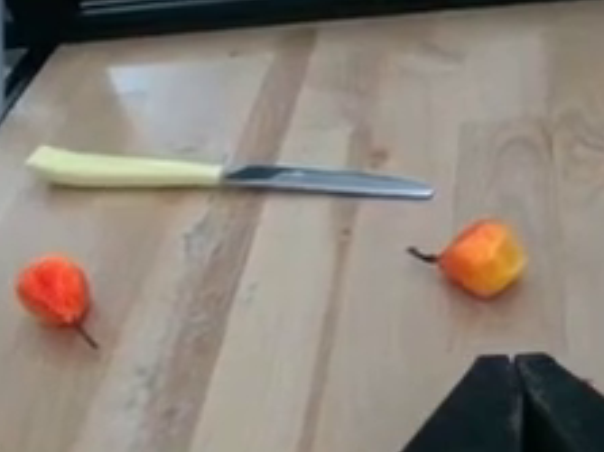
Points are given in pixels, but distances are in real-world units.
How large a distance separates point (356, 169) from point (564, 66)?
13.7 centimetres

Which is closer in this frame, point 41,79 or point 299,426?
point 299,426

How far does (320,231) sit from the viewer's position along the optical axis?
1.342 feet

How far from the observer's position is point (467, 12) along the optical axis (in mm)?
542

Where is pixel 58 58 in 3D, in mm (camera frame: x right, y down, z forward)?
(-158, -111, 607)

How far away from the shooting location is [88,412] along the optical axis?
1.162 feet

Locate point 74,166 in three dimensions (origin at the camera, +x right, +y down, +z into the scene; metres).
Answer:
(-0.116, -0.031, 0.476)

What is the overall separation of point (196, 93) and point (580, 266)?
0.883 feet

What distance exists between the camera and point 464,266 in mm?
346

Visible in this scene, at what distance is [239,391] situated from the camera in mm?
344

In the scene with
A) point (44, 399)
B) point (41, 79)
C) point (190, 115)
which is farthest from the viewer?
point (41, 79)

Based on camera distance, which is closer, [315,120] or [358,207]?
[358,207]

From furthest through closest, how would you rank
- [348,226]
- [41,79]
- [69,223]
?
[41,79], [69,223], [348,226]

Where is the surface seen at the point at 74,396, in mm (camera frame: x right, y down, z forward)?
(-89, 68, 362)

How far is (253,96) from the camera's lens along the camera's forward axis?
51.5cm

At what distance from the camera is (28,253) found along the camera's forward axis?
1.461 feet

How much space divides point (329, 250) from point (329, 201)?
35 mm

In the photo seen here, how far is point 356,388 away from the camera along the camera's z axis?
13.06 inches

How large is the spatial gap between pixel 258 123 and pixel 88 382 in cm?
18.3

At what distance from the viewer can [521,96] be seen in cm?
45.9

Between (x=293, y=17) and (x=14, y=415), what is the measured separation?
1.036ft

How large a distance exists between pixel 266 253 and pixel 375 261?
52 mm
